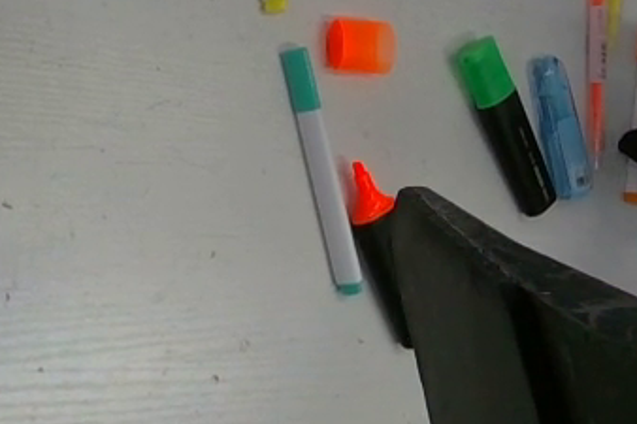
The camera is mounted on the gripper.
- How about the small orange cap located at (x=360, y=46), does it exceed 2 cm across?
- yep
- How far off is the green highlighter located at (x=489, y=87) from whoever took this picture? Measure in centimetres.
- 40.0 cm
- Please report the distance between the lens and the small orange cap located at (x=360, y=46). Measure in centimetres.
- 36.5 cm
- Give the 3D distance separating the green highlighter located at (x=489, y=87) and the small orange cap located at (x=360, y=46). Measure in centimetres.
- 8.7 cm
